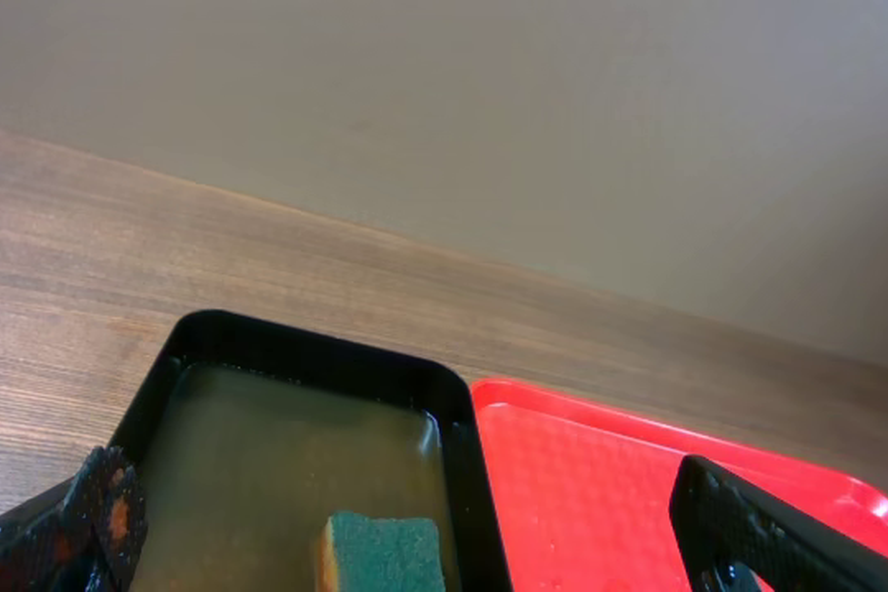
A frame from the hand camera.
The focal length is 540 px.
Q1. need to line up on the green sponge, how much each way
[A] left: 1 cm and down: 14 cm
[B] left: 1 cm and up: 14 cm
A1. [A] left: 1 cm and down: 14 cm

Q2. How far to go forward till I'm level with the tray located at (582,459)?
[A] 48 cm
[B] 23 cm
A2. [B] 23 cm

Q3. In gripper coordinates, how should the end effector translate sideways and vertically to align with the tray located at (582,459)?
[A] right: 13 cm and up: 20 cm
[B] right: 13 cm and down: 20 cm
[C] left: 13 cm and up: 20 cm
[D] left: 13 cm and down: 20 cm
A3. [B] right: 13 cm and down: 20 cm

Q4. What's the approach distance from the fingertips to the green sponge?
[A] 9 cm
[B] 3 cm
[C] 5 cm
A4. [A] 9 cm

